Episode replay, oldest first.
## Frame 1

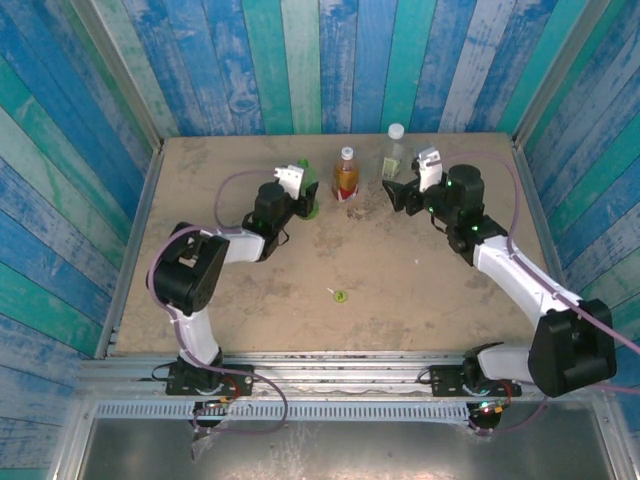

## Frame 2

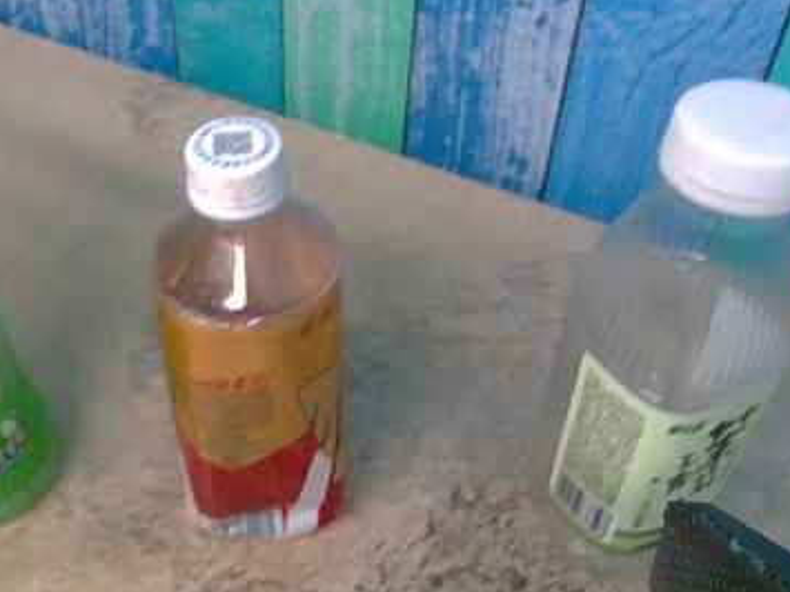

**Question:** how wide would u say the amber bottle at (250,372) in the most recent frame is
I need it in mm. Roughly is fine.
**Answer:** 60 mm

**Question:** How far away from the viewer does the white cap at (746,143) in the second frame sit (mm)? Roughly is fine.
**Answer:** 221 mm

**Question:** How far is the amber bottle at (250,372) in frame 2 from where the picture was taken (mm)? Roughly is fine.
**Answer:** 285 mm

